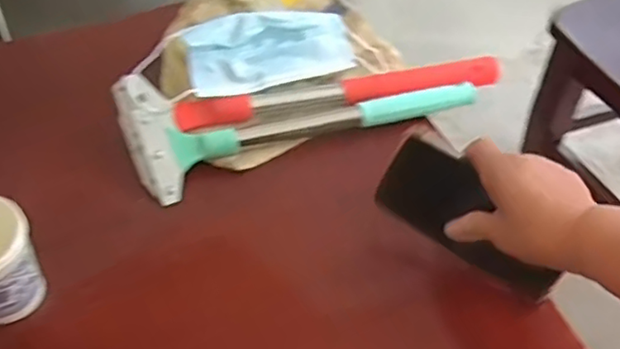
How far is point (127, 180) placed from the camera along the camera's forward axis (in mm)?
606

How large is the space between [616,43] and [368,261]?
1.522ft

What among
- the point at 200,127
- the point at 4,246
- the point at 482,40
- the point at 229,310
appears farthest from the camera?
the point at 482,40

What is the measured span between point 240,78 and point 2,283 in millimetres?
286

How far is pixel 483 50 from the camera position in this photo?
146.9cm

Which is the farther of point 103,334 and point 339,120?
point 339,120

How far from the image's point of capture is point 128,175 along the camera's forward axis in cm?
61.2

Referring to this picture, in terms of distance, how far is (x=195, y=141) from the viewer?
1.962ft

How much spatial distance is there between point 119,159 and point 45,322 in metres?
0.181

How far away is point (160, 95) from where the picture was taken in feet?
2.030

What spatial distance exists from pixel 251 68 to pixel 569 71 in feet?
1.552

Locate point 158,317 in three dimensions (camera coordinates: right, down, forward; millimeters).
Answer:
(-121, 115, 510)

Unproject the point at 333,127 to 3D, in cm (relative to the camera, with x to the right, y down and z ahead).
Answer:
(2.3, -4.7, 63.6)

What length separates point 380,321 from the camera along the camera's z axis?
1.701 feet

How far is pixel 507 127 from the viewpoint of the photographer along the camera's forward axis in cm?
134.4

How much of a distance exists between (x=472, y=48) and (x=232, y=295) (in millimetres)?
1139

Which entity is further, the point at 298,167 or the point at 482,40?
the point at 482,40

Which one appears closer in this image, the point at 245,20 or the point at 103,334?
the point at 103,334

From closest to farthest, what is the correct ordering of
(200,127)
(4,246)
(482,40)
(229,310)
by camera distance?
1. (4,246)
2. (229,310)
3. (200,127)
4. (482,40)

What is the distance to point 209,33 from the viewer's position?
62.2cm

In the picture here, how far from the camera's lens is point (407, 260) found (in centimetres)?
54.7

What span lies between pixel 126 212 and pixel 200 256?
90 millimetres

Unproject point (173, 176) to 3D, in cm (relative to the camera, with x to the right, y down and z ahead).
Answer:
(-12.6, 0.2, 58.9)
